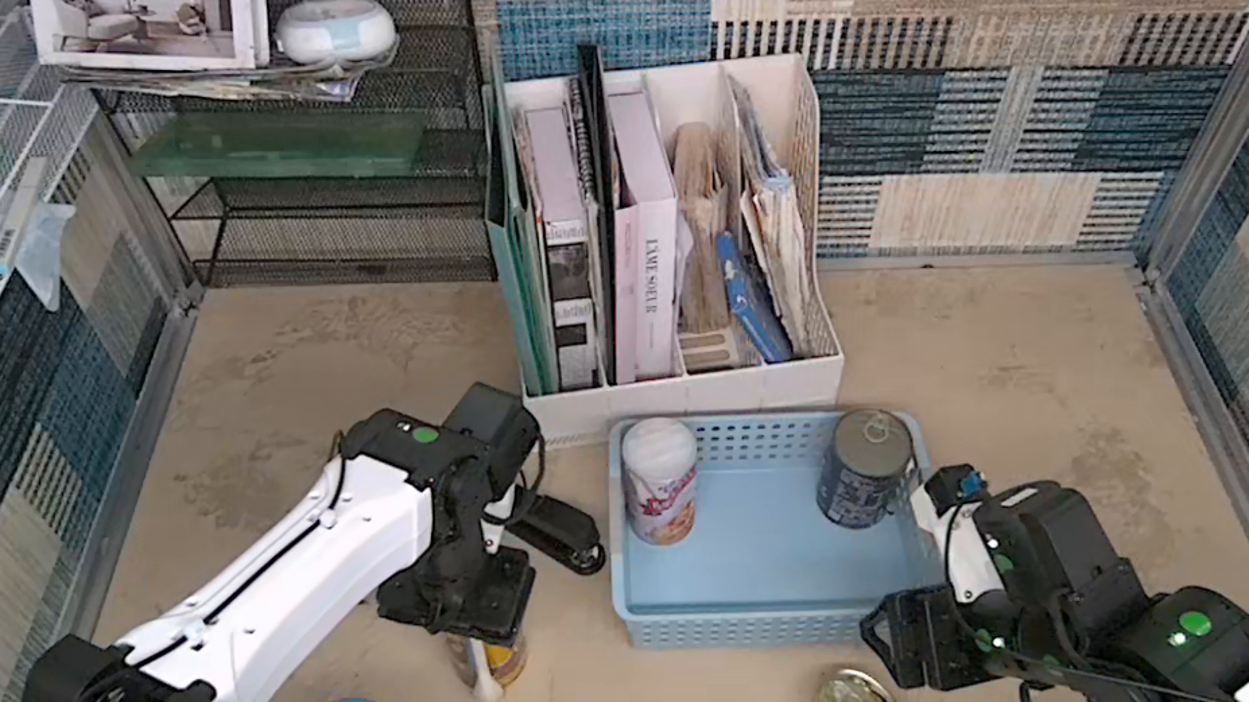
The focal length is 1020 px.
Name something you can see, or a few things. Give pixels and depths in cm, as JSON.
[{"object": "green cutting mat", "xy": [344, 146], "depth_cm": 103.1}, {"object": "pink book", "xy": [646, 332], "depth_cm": 104.7}, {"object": "white round device", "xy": [329, 27], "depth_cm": 86.9}, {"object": "black wire shelf rack", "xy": [359, 158], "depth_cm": 95.7}, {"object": "green folder", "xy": [509, 236], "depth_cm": 84.3}]
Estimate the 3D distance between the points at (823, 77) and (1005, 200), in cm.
29.7
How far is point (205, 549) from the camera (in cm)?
100.9
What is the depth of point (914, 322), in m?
1.19
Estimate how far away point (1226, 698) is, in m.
0.52
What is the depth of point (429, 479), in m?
0.59
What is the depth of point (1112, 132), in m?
1.14
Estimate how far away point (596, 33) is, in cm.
103.1
